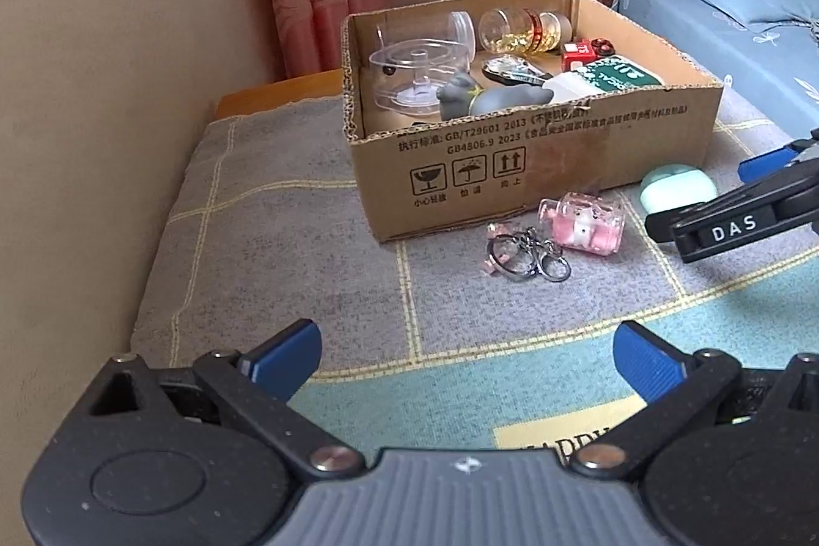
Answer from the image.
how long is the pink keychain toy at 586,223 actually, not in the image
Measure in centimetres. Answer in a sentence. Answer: The physical length of the pink keychain toy at 586,223 comes to roughly 5.1 cm.
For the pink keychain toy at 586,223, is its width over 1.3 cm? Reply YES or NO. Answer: YES
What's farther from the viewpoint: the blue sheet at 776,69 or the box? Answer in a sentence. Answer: Of the pair the blue sheet at 776,69 and the box, the one farther out is the blue sheet.
